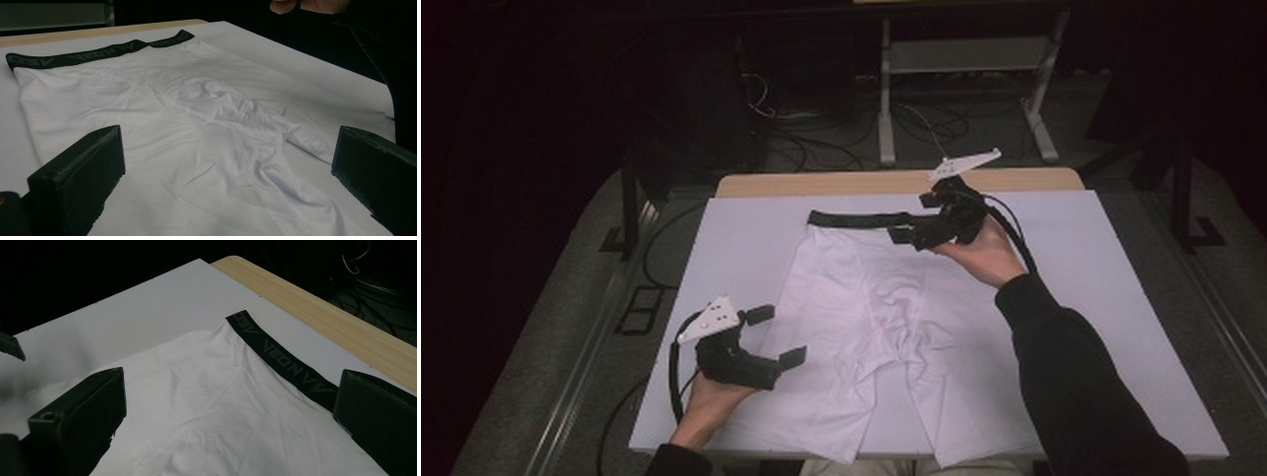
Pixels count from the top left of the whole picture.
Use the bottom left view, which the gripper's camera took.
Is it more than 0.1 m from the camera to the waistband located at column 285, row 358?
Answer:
Yes.
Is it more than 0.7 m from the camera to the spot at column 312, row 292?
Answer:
Yes.
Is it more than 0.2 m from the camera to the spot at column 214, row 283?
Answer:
Yes.
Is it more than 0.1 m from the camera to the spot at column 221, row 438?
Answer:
Yes.
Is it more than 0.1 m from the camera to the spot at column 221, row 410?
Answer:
Yes.
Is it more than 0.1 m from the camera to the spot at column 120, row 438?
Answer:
Yes.
